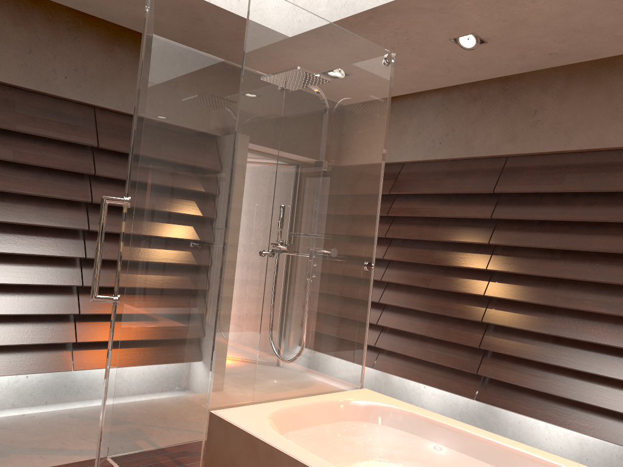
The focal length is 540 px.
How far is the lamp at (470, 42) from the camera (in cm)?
323.4
